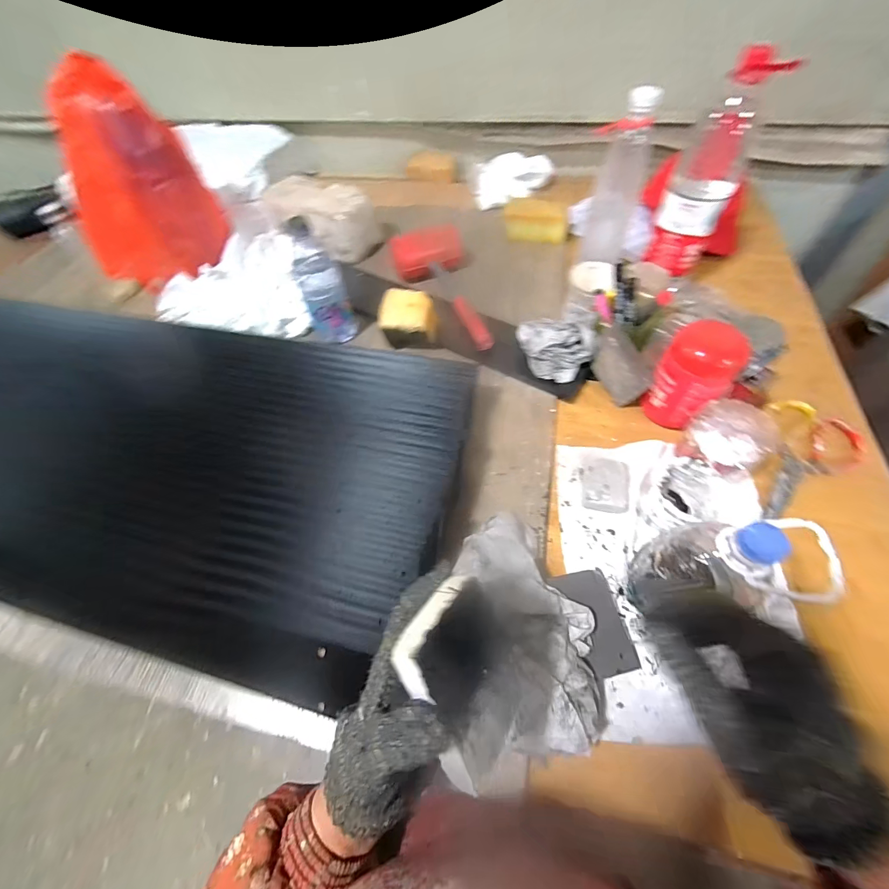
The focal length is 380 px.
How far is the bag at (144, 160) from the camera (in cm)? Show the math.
Endpoints: (65, 54), (195, 275)
True size ~ 40.7 cm
Size in the image = sqrt((195 - 65)**2 + (275 - 54)**2) = 256 px
Distance = focal length * true size / size in the image = 380 * 40.7 / 256 = 60.4 cm
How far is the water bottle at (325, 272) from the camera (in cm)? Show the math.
Endpoints: (295, 216), (343, 343)
True size ~ 21.6 cm
Size in the image = sqrt((343 - 295)**2 + (343 - 216)**2) = 136 px
Distance = focal length * true size / size in the image = 380 * 21.6 / 136 = 60.4 cm
